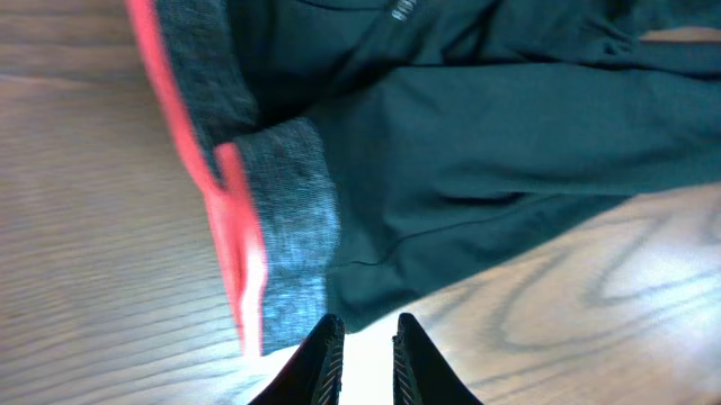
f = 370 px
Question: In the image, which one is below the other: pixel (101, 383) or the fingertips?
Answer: Pixel (101, 383)

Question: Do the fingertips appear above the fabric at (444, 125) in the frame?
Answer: No

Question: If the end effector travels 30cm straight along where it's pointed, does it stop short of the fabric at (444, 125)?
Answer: No

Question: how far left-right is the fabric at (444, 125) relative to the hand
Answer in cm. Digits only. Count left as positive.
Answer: -5.6

